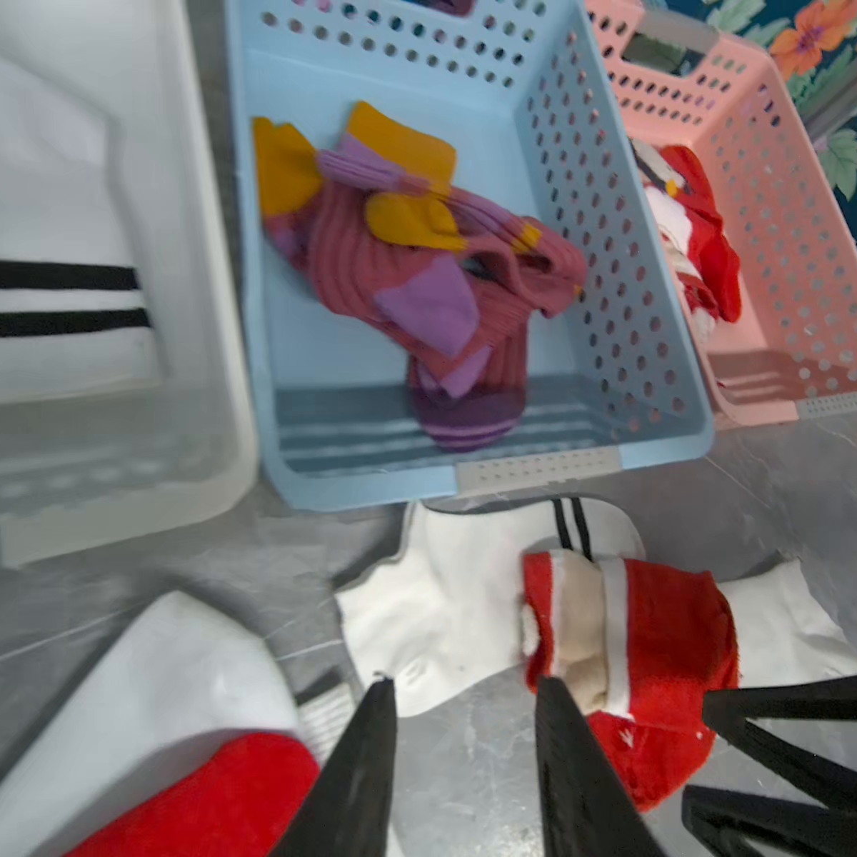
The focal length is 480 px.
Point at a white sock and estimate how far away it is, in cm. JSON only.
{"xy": [433, 608], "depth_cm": 24.0}
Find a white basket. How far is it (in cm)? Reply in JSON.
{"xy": [76, 474], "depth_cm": 19.9}
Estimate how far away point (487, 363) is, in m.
0.28
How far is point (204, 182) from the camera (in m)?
0.17
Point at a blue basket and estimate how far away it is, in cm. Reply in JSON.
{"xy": [495, 81], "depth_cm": 34.5}
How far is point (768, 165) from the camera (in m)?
0.40
